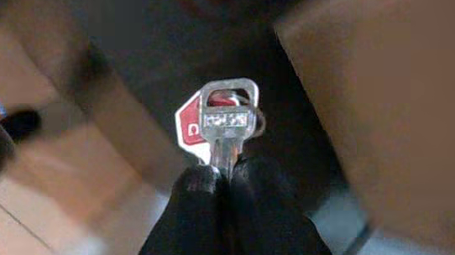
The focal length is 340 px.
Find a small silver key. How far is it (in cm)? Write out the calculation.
Pixel: (226, 126)
Edges: (200, 126), (255, 129)
Span in pixels = √((255 − 200)² + (129 − 126)²) = 55 px
Physical span ≈ 1.7 cm
Distance = focal length × physical span ÷ span in pixels = 340 × 1.7 ÷ 55 = 10.5 cm
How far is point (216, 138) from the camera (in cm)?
10.5
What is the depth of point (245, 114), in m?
0.107
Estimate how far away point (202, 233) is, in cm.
6.5
